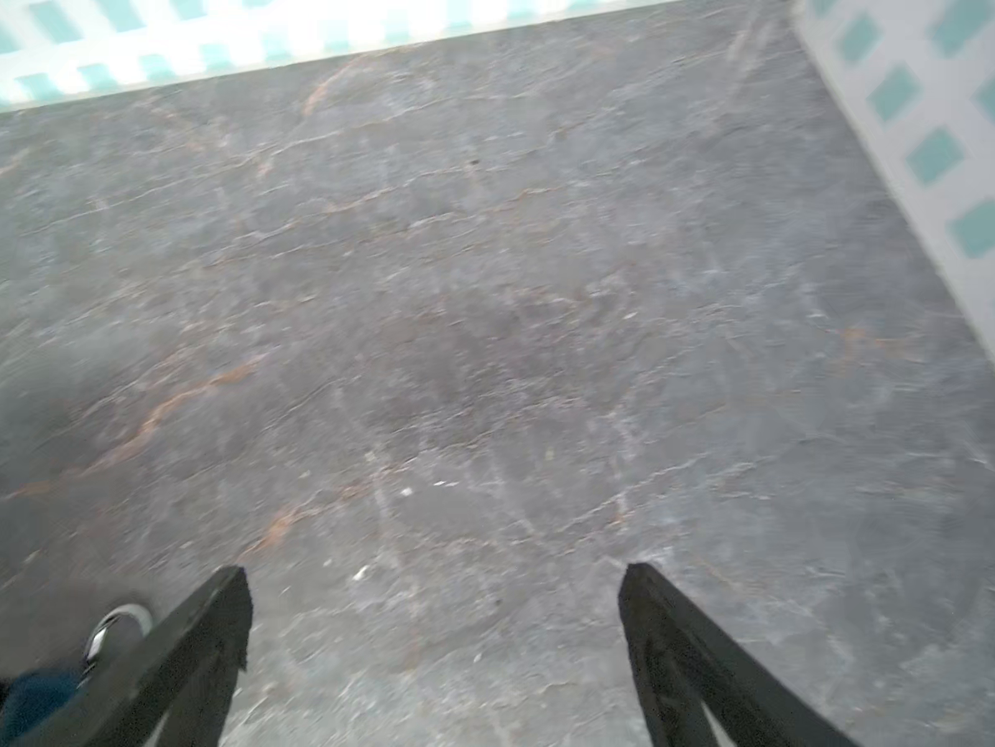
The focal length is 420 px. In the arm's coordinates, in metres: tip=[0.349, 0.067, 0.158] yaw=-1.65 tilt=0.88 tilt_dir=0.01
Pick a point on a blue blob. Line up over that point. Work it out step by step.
Blue blob: at (34, 702)
Going straight down, the gripper lands at: (461, 569)
Gap right in the image ≈ -0.221 m
Gap up in the image ≈ -0.058 m
Image right, in the arm's axes = (cos(yaw), sin(yaw)) = (cos(-1.65), sin(-1.65)) = (-0.079, -0.997)
Image up, in the arm's axes = (-sin(yaw), cos(yaw)) = (0.997, -0.079)
Move = gap right · image right + gap up · image up = -0.221 · (-0.079, -0.997) + (-0.058) · (0.997, -0.079) = (-0.040, 0.225) m
Target = tip + move = (0.349, 0.067) + (-0.040, 0.225) = (0.309, 0.292) m
Distance to move = √((-0.040)² + 0.225²) = 0.229 m
Lined up to begin with (within 0.02 m)? 0.229 ≥ 0.02, so no
